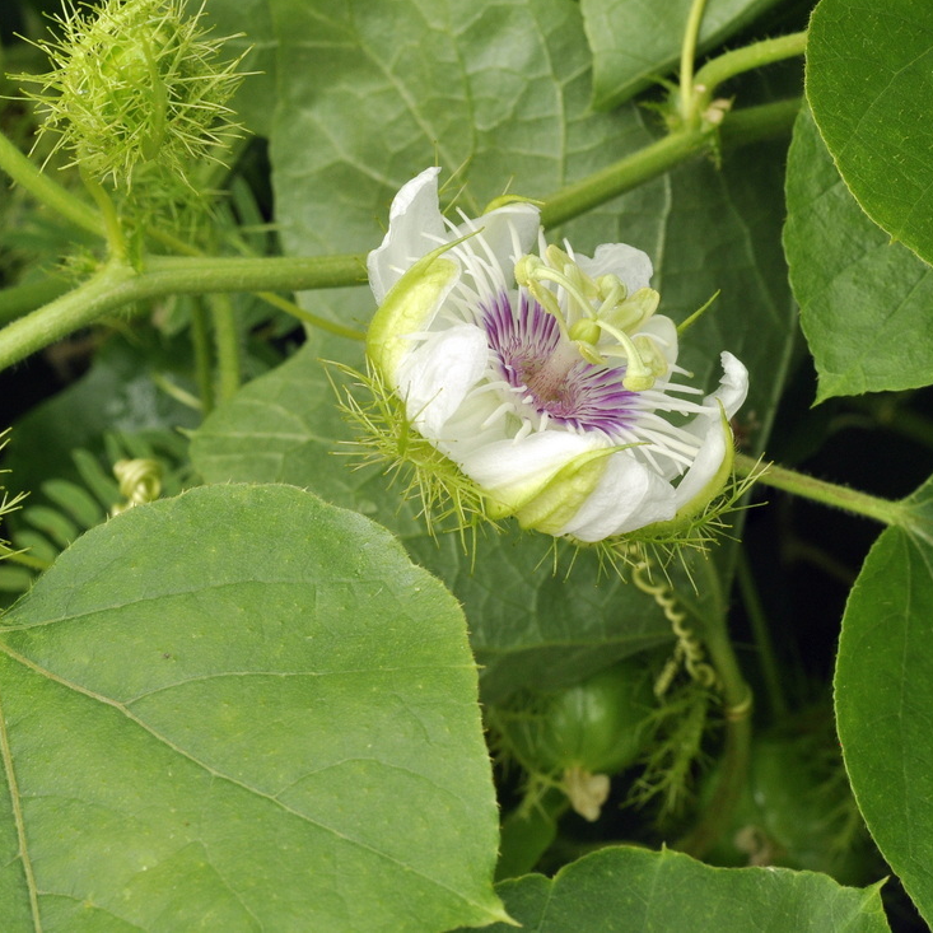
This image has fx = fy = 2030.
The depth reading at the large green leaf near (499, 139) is 10 inches.
